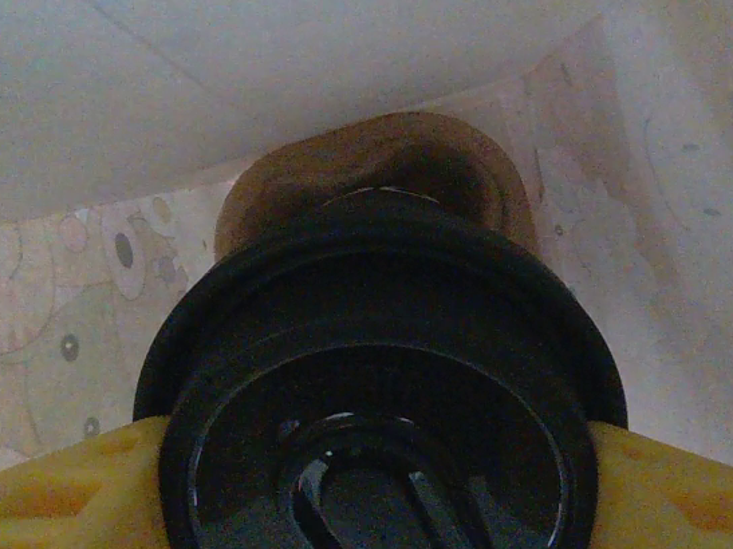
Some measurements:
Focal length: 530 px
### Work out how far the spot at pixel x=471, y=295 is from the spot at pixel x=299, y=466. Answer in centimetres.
3 cm

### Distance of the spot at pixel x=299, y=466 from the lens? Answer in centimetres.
7 cm

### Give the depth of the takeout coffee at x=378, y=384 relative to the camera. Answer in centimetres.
7 cm

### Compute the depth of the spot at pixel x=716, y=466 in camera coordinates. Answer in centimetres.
7 cm

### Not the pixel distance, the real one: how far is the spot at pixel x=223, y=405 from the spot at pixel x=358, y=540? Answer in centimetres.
3 cm

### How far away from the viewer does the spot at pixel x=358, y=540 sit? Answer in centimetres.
8 cm

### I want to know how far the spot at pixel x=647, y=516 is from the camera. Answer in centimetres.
7 cm

